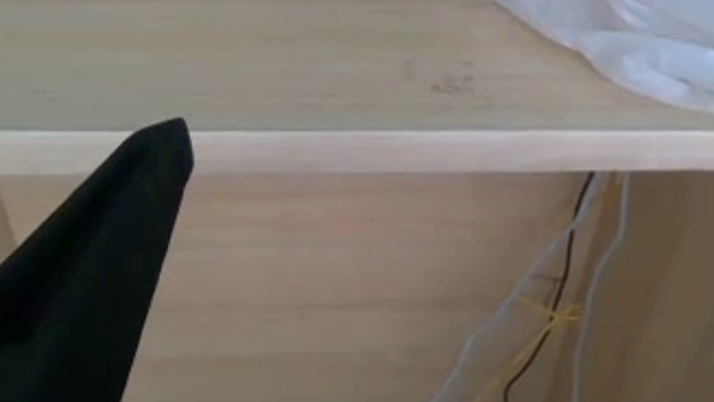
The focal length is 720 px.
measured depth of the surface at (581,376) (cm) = 95.4
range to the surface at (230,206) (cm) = 83.5
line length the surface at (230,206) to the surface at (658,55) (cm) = 62.9
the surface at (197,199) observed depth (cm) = 83.3
